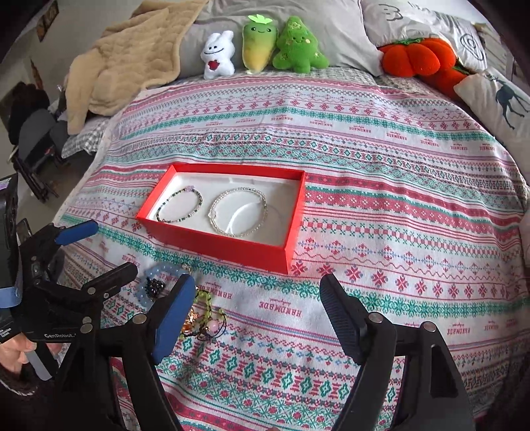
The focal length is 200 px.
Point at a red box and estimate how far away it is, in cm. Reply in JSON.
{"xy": [271, 258], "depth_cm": 17.6}
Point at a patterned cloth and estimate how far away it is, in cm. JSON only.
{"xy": [416, 201], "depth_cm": 20.7}
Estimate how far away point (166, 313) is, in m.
0.076
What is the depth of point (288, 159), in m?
0.274
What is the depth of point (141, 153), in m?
0.371
